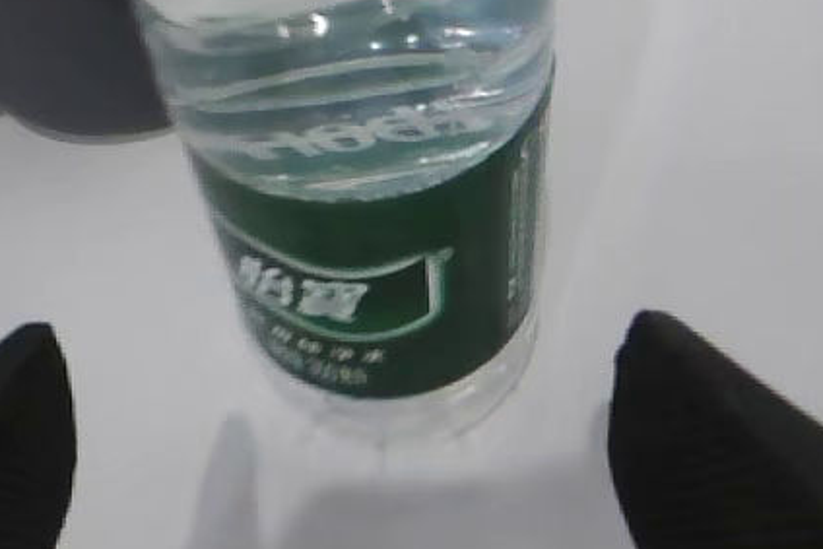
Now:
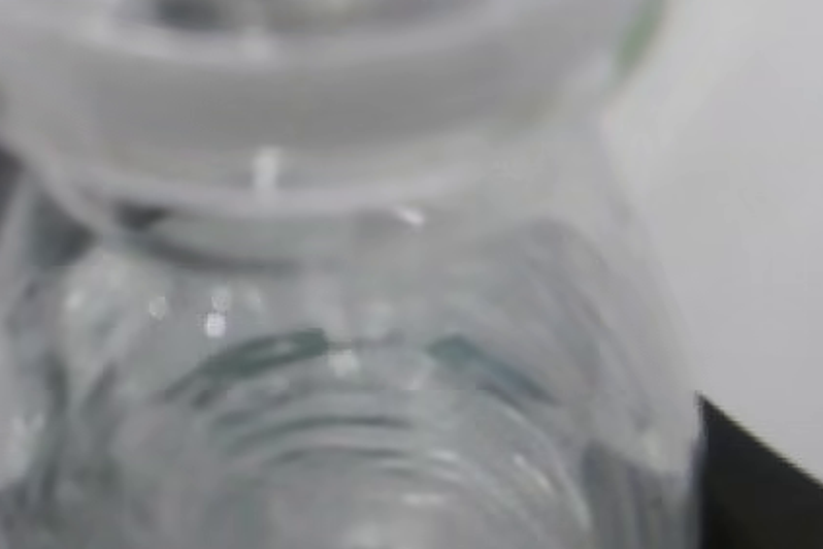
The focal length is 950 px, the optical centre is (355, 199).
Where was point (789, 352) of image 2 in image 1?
[598, 11]
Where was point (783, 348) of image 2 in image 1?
[594, 10]
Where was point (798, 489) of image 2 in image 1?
on the gripper
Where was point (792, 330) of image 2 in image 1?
out of view
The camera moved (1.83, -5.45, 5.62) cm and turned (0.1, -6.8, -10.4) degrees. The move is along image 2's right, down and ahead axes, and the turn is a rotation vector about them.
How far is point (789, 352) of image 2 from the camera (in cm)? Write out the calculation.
In image 1: (598, 11)
Lens distortion: small
With the camera's turn undone = (598, 11) rotated by (-0.1, 6.8, 10.4) degrees = (753, 64)
Shift in y = 64 - 352 = -288 px
Pixels from centre = 64 - 199 = -135 px
Depth = (focal length · move down - pixels from centre · move ahead) / shift = (950 · (-5.45) - (-135) · 5.62) / (-288) = (-5177.5 - (-758.7)) / (-288) = -4418.8 / (-288) = 15.3 cm
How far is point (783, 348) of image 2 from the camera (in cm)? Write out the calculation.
In image 1: (594, 10)
Lens distortion: small
With the camera's turn undone = (594, 10) rotated by (-0.1, 6.8, 10.4) degrees = (749, 63)
Shift in y = 63 - 348 = -285 px
Pixels from centre = 63 - 199 = -136 px
Depth = (focal length · move down - pixels from centre · move ahead) / shift = (950 · (-5.45) - (-136) · 5.62) / (-285) = (-5177.5 - (-764.32)) / (-285) = -4413.18 / (-285) = 15.5 cm
